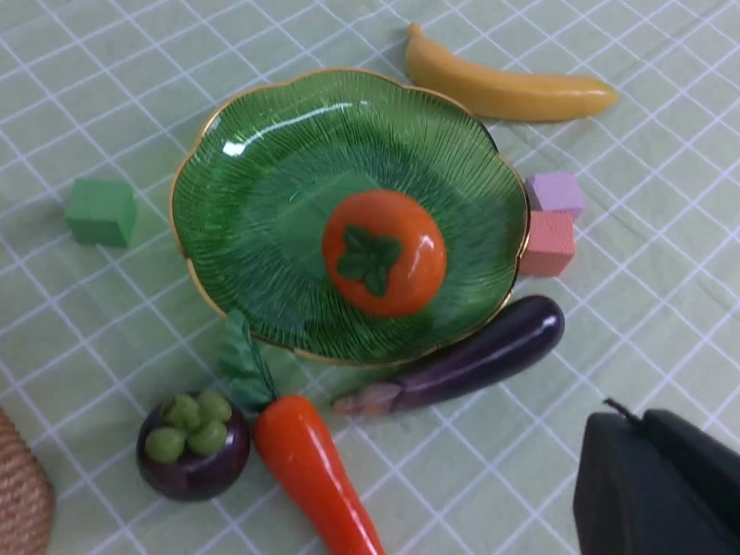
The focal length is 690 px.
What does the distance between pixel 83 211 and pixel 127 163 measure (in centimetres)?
7.1

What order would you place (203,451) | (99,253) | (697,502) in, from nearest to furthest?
(697,502)
(203,451)
(99,253)

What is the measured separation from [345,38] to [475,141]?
0.17 m

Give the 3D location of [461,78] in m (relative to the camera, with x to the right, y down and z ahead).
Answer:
(0.069, -0.152, 0.534)

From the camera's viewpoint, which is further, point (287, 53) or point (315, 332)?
point (287, 53)

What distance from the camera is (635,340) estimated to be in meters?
0.49

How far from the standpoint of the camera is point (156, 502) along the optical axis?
40.8 cm

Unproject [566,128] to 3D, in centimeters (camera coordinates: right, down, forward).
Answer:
(15.9, -12.1, 57.1)

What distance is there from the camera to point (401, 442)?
1.434ft

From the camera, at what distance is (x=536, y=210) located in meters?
0.48

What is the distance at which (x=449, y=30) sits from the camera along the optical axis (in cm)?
61.0

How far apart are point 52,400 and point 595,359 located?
35.5 cm

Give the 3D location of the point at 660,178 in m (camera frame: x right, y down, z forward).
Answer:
(0.230, -0.079, 0.559)

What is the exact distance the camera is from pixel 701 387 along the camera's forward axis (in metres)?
0.48

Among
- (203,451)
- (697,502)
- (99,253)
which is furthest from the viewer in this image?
(99,253)

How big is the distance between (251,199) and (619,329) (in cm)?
27.3

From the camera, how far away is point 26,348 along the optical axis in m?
0.45

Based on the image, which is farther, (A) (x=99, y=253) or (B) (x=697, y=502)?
(A) (x=99, y=253)

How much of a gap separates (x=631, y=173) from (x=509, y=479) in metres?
0.27

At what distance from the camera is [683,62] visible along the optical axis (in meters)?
0.63

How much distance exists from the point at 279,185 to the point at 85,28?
9.08 inches

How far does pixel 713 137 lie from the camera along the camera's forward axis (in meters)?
0.59
